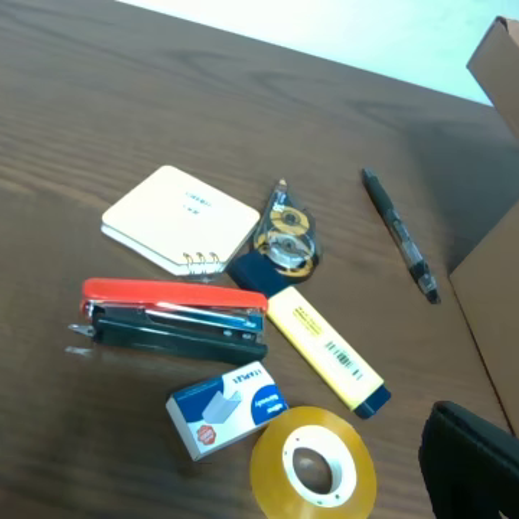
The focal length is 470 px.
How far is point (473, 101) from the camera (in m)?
0.591
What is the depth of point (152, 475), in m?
0.209
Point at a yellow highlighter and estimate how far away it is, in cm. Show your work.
Pixel: (346, 372)
Edges: (237, 258), (379, 407)
Size in the image = √((379 - 237)² + (407 - 258)²) = 206 px
Real size ≈ 11.5 cm
Depth = focal length × real size / size in the image = 470 × 11.5 / 206 = 26.2 cm
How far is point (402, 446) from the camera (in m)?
0.247
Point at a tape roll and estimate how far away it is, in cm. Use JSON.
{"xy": [307, 427], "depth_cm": 22.1}
